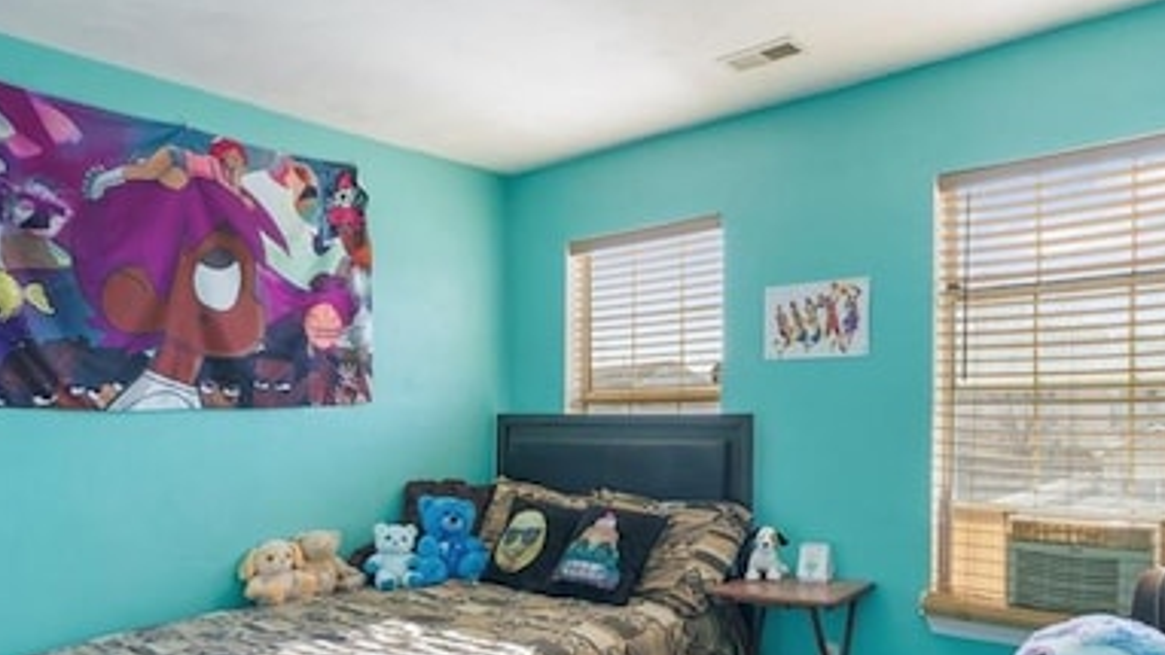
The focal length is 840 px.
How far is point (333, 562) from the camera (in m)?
3.555
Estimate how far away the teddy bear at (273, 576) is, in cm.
336.5
